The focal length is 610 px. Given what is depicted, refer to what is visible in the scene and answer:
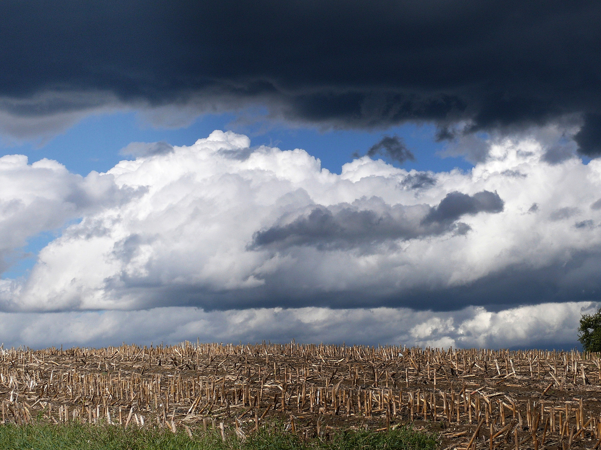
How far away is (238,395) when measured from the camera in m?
22.3

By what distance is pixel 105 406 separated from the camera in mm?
23177

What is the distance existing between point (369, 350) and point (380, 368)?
9.28m

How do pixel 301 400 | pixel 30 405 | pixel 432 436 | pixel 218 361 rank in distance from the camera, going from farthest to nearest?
pixel 218 361
pixel 30 405
pixel 301 400
pixel 432 436

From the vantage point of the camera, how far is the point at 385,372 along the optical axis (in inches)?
1045

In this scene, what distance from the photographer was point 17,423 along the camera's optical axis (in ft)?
79.5

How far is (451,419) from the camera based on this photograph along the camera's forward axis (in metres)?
17.9

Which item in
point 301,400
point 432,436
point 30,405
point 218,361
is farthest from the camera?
point 218,361

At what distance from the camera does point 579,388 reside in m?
23.2

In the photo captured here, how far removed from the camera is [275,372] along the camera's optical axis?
2706 cm

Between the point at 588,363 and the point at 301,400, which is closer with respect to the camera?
the point at 301,400

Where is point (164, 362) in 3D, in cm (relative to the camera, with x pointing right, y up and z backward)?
(-761, -773, -3434)

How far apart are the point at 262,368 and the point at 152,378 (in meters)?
5.11

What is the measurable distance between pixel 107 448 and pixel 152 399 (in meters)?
6.41

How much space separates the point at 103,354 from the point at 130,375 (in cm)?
1077

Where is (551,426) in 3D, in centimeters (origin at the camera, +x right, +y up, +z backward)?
(677, -543, -1609)

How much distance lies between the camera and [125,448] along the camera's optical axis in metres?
17.6

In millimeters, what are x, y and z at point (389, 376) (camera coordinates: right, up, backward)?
(3920, -6653, -26496)

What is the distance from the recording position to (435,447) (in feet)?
53.5

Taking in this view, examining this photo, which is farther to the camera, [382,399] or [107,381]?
[107,381]

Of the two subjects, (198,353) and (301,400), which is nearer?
(301,400)

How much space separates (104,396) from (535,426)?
17219 millimetres

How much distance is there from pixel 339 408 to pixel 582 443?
24.8ft
